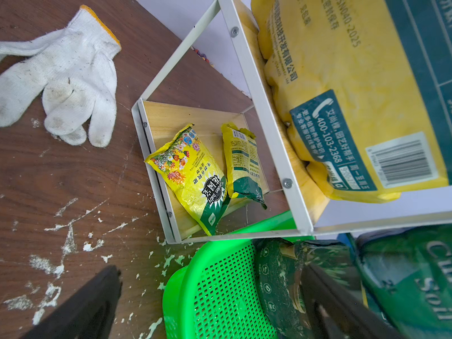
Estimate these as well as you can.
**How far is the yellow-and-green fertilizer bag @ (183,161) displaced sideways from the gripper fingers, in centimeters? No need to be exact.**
left by 3

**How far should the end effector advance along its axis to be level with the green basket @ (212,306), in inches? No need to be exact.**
4

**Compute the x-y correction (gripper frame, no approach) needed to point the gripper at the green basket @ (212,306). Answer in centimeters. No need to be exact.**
right by 1, then down by 22

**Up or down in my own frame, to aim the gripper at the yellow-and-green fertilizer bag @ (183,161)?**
down

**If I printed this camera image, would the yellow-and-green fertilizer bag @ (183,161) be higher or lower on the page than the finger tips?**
higher

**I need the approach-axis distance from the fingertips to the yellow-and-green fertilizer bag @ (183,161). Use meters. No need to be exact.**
0.18

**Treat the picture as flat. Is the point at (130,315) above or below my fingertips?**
below

